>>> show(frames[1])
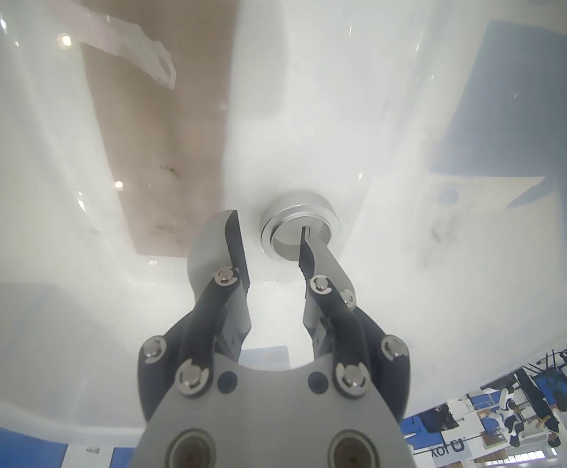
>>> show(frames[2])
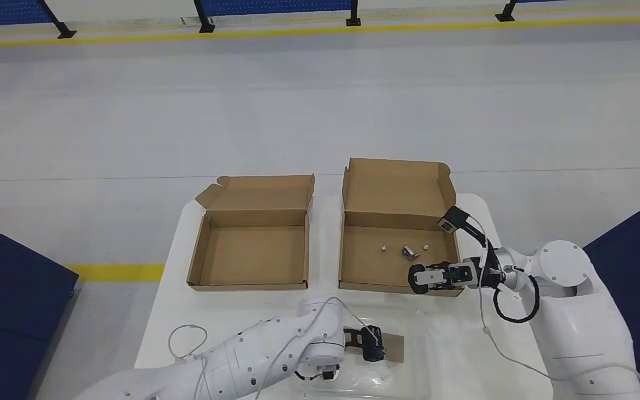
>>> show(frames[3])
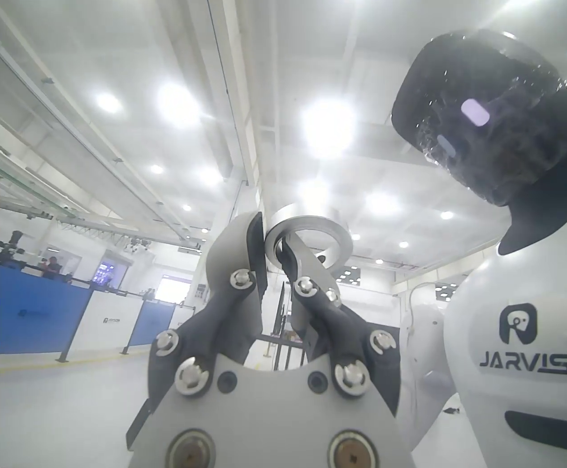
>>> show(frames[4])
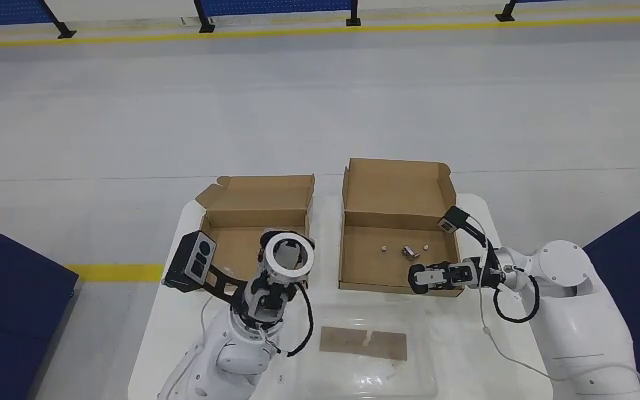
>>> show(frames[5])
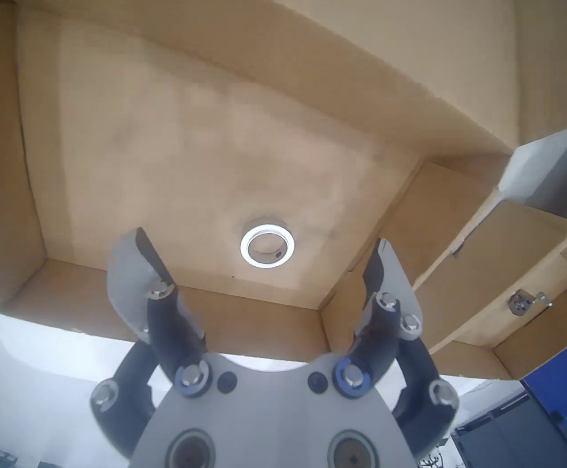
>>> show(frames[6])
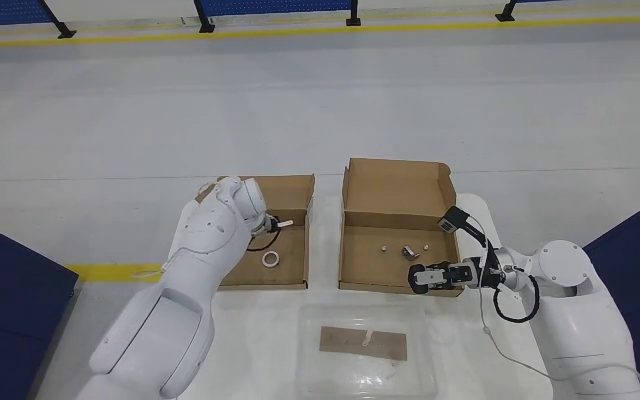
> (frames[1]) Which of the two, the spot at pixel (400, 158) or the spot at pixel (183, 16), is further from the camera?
the spot at pixel (400, 158)
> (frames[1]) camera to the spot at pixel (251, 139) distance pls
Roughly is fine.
around 107 millimeters
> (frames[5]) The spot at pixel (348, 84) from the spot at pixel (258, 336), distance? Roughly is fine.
around 220 millimeters
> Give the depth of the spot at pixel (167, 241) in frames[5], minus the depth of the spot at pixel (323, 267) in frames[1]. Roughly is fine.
93 millimeters
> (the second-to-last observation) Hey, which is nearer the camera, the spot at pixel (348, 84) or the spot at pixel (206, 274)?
the spot at pixel (348, 84)
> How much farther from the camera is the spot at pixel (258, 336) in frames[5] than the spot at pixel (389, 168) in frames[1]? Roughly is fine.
90 millimeters
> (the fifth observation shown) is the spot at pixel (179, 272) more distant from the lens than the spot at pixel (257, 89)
yes
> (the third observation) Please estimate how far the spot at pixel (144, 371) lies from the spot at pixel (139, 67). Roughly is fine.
around 5073 millimeters
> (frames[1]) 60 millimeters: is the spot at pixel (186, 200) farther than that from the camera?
yes
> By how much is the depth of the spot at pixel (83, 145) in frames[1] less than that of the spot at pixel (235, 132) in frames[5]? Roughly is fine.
55 millimeters
